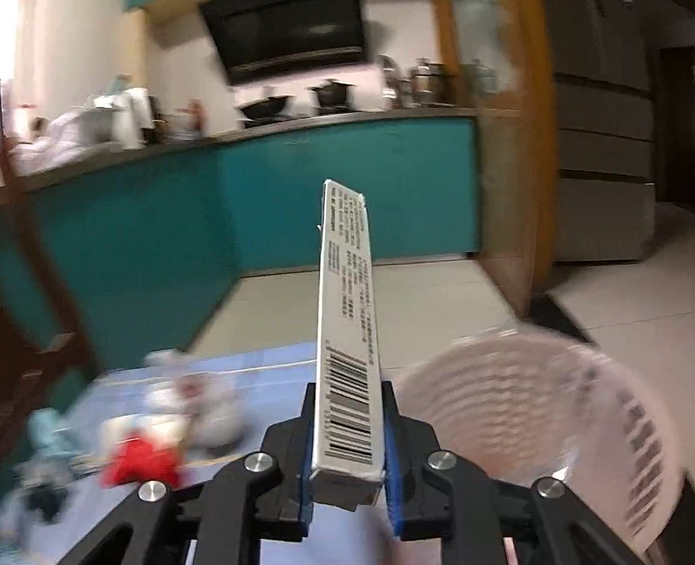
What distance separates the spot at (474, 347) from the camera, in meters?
About 0.360 meters.
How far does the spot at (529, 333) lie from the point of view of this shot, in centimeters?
About 35.9 centimeters.
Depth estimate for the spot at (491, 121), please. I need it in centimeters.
About 136.0 centimeters.
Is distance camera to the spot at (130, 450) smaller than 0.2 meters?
No.
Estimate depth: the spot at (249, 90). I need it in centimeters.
About 195.1 centimeters.
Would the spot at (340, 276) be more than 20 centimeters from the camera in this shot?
No.
